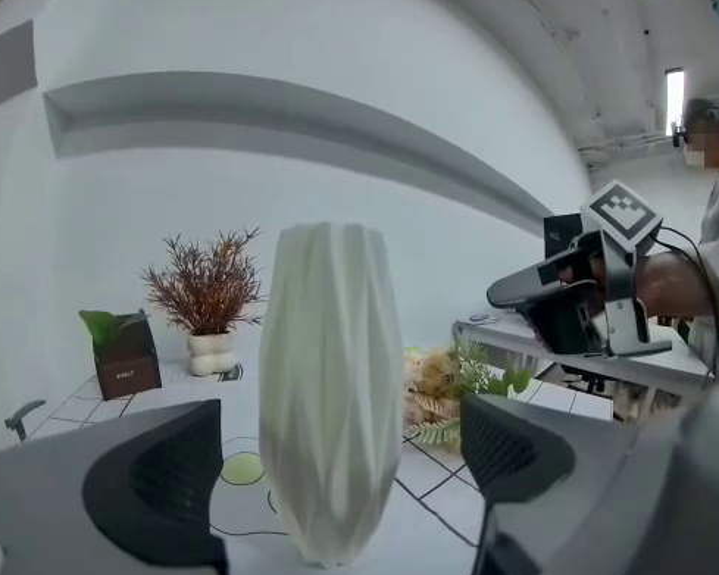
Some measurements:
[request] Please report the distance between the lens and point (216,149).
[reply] 0.525 m
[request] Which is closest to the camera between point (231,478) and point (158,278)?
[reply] point (231,478)
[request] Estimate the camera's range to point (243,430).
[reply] 0.225 m
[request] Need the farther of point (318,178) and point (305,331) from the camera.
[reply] point (318,178)
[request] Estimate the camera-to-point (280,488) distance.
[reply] 0.080 m
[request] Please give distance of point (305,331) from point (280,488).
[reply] 0.084 m
